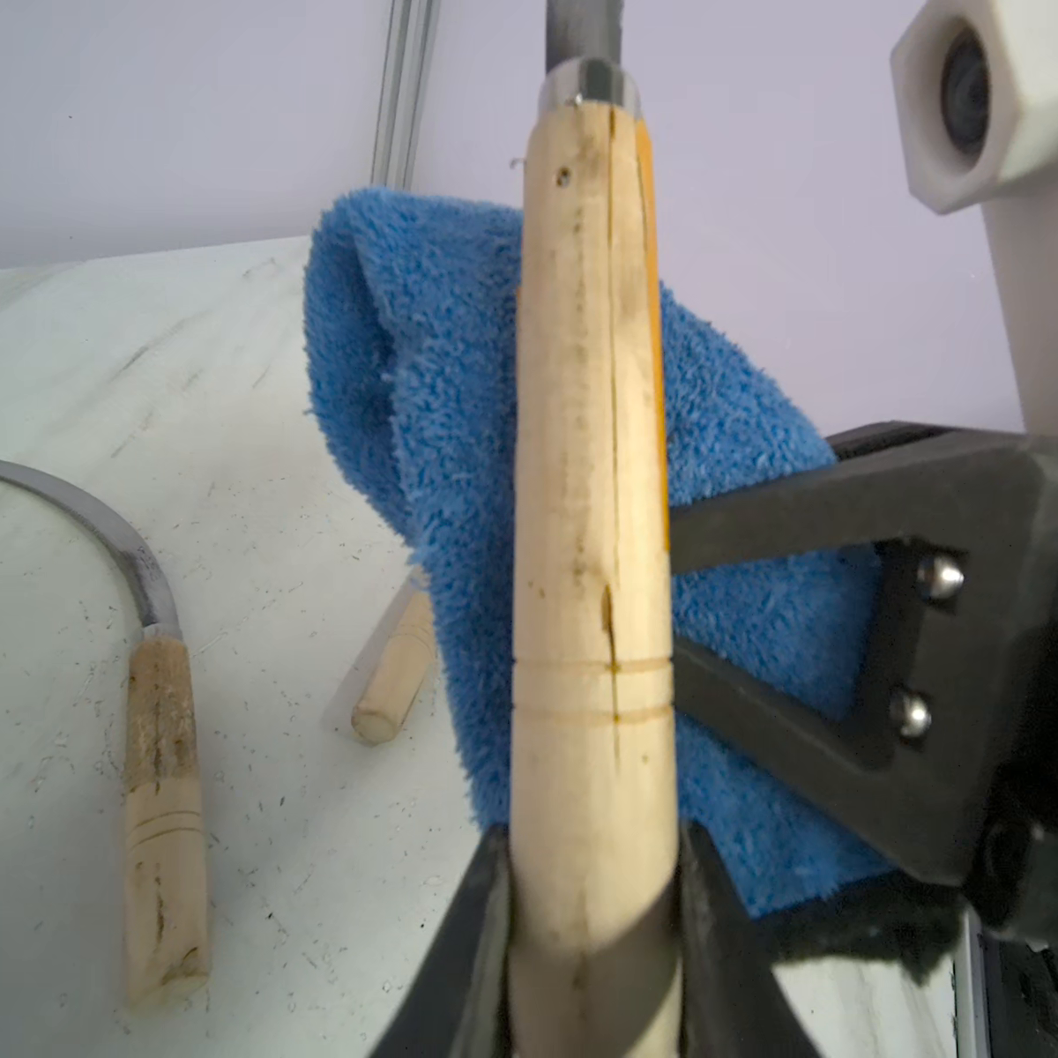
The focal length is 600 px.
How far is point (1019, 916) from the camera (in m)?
0.082
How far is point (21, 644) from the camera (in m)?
0.250
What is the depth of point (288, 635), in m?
0.299
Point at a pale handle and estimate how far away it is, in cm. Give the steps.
Location: (167, 912)
Edge pixels: (158, 637), (168, 1000)
Size in the image = √((168 − 158)² + (1000 − 637)²) = 363 px
True size ≈ 12.6 cm
Depth = focal length × true size / size in the image = 600 × 12.6 / 363 = 20.8 cm
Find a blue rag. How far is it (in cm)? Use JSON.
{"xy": [413, 270], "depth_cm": 10.2}
